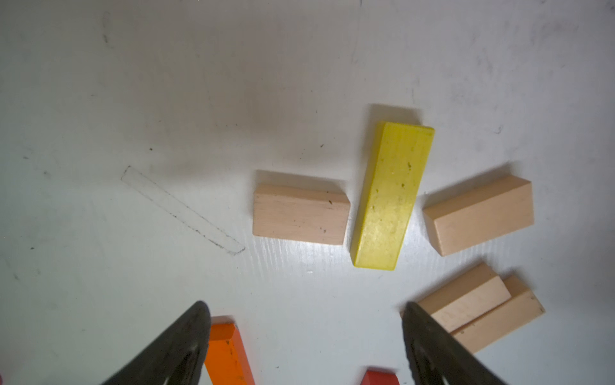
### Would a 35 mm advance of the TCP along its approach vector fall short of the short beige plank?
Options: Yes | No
Yes

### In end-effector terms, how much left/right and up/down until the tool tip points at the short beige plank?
left 2 mm, then up 16 mm

